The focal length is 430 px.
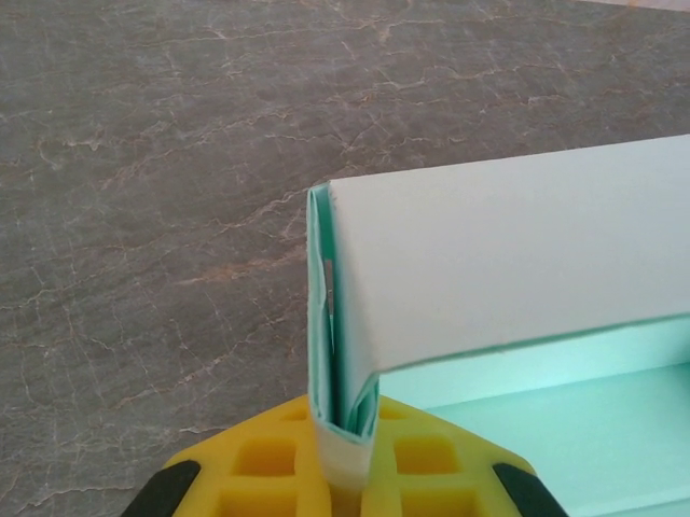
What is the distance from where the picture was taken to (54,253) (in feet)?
0.770

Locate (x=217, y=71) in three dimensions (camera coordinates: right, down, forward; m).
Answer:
(-0.092, -0.141, 0.316)

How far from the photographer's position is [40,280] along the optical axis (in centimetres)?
22.7

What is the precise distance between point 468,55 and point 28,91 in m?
0.341

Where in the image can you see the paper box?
(507, 249)

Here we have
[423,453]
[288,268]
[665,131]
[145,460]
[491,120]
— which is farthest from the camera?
[665,131]

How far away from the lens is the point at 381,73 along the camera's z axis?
343mm

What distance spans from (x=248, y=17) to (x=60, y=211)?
8.63 inches

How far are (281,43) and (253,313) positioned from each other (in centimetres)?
23.0

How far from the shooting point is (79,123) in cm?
27.6

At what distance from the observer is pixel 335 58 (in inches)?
13.51

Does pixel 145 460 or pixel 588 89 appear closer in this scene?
pixel 145 460

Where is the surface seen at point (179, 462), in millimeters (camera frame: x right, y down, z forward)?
(-24, 31, 64)

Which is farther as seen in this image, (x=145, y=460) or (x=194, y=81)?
(x=194, y=81)

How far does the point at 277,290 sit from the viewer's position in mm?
246

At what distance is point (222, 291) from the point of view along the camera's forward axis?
24.0 cm

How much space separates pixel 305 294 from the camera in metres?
0.248

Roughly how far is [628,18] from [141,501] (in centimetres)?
58.2
